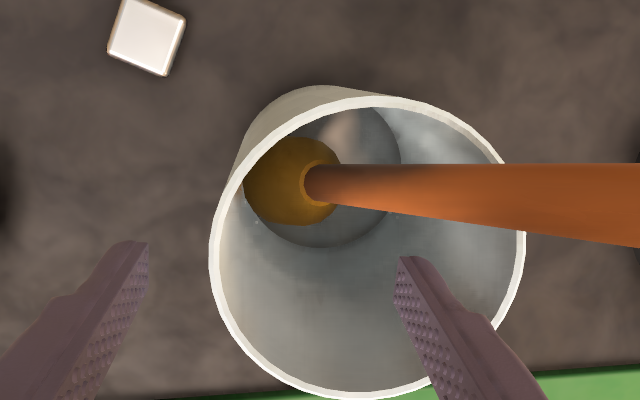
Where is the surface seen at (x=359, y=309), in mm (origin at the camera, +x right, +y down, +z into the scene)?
(17, 47, 216)

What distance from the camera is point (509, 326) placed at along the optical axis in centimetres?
32.6

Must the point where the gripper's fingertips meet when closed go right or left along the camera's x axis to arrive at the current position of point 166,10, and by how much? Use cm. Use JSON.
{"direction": "left", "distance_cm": 6.3}

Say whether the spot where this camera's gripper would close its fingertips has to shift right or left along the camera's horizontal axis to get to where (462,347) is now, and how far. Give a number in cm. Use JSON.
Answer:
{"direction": "right", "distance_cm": 4.8}

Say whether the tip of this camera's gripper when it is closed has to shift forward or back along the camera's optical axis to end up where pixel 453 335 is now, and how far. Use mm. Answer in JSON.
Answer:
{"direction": "back", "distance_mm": 44}

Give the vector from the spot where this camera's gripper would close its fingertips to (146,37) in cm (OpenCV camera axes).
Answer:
(-7.3, -10.6, 8.9)

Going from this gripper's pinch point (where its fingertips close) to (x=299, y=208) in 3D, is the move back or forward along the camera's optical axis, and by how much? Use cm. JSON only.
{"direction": "forward", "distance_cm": 5.0}

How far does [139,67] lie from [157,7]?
1.24 inches

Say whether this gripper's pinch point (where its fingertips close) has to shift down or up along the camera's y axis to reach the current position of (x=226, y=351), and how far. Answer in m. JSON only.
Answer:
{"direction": "down", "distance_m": 0.070}

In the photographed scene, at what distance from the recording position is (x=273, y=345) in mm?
167

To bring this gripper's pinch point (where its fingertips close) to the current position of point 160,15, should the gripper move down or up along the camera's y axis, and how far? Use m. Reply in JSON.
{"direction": "up", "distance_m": 0.117}

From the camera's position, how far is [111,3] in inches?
10.12

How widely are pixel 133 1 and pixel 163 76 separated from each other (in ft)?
0.125

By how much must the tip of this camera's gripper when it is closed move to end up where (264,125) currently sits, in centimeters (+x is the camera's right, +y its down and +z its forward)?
(-0.5, -5.0, 1.0)

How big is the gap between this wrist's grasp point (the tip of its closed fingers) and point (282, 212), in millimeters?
57

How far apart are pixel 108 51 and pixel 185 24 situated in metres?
0.041

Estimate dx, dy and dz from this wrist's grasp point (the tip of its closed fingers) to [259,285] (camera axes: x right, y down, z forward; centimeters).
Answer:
(-1.0, 1.0, 3.5)

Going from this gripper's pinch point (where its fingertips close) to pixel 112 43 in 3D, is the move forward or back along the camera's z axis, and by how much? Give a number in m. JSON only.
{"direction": "forward", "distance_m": 0.089}

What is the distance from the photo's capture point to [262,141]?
138mm

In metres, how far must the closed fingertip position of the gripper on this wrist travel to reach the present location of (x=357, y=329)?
0.053
